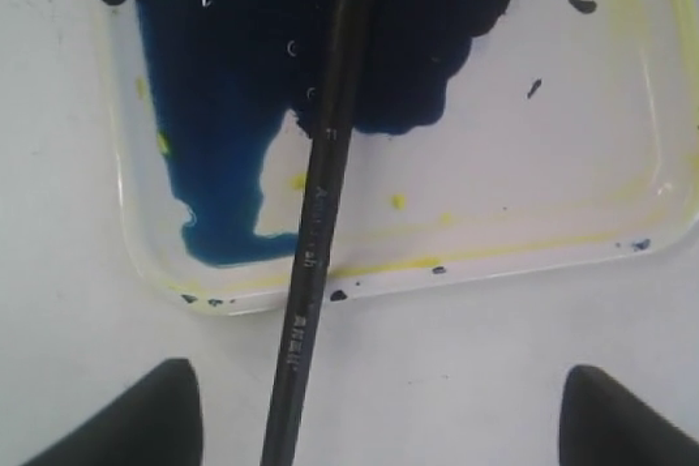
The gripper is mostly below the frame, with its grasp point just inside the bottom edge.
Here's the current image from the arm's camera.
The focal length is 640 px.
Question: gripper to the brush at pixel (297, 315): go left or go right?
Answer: left

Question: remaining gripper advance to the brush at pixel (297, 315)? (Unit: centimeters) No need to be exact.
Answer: 10cm

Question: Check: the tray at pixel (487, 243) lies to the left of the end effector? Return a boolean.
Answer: false

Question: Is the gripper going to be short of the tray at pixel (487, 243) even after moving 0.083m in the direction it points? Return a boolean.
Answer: true

